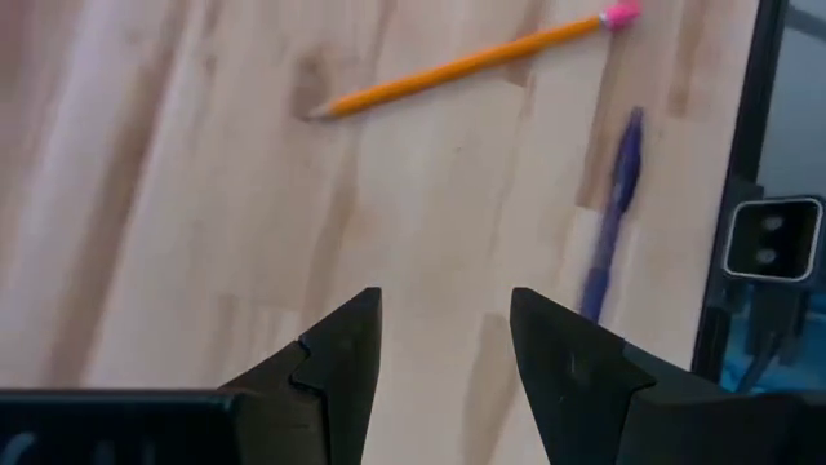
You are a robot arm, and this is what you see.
Operator: If the orange pencil @ (445, 71) drifted to the left in the image and the dark purple pen @ (629, 155) didn't move, would the two get closer horizontally?
Robot: no
Operator: Relative to the dark purple pen @ (629, 155), is steering to the left a move toward or away from it?
Robot: away from
